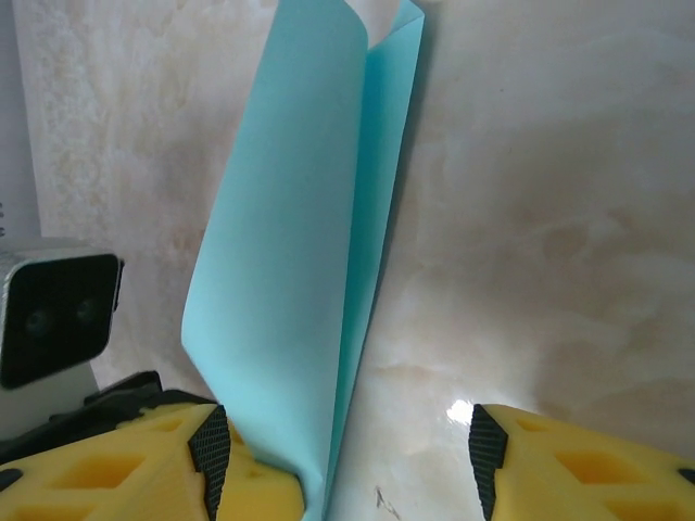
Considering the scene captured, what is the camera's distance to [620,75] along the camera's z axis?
79mm

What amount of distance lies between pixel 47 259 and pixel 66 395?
56 millimetres

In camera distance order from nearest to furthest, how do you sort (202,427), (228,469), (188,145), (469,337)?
1. (202,427)
2. (469,337)
3. (228,469)
4. (188,145)

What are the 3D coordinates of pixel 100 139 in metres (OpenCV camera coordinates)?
(-0.190, -0.097, 0.325)

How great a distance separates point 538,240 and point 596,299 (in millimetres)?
17

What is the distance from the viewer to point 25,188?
0.589m

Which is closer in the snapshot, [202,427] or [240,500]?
[202,427]

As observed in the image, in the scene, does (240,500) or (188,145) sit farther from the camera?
(188,145)

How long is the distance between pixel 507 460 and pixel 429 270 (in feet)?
0.175

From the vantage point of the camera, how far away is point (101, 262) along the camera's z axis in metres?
0.154

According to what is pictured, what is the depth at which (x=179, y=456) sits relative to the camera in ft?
0.231

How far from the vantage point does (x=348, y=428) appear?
5.82 inches

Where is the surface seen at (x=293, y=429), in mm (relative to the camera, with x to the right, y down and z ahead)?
(-16, 50, 129)

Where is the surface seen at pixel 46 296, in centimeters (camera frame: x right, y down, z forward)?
(-9.7, 1.0, 13.6)

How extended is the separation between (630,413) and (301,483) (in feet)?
0.320

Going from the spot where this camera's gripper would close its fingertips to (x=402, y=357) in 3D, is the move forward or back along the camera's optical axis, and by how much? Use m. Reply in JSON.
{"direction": "forward", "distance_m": 0.033}

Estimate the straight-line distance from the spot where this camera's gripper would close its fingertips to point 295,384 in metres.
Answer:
0.035

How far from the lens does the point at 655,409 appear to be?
0.265 ft

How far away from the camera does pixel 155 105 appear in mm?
240

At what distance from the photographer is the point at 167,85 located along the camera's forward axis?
22.5cm

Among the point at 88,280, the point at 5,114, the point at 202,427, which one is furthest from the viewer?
the point at 5,114

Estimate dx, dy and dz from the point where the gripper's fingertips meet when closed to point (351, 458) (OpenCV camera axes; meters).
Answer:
(0.001, 0.032, 0.055)

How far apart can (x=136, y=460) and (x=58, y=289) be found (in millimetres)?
96

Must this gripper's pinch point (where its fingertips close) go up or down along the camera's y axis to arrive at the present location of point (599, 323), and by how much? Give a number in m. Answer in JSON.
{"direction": "up", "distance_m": 0.023}

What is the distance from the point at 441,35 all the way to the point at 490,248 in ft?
0.178

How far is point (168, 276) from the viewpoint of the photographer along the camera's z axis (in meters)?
0.253

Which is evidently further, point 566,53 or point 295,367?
point 295,367
